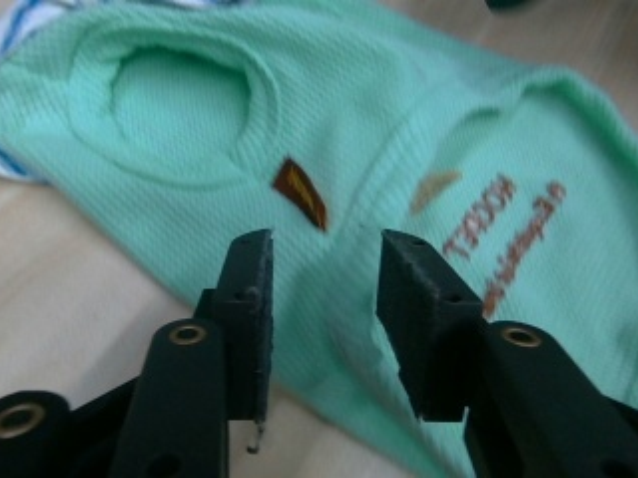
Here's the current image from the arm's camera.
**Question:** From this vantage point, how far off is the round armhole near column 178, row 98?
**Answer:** 15.8cm.

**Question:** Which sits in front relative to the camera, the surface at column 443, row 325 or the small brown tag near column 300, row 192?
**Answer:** The surface at column 443, row 325.

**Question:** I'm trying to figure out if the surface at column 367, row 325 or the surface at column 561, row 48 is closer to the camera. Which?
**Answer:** The surface at column 367, row 325.

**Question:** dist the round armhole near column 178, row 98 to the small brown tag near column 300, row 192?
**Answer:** 6.3cm.

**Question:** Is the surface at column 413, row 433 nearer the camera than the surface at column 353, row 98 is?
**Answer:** Yes.

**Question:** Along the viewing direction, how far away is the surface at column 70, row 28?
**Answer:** 12.9cm.

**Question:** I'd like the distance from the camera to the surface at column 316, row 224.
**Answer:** 13.5cm.

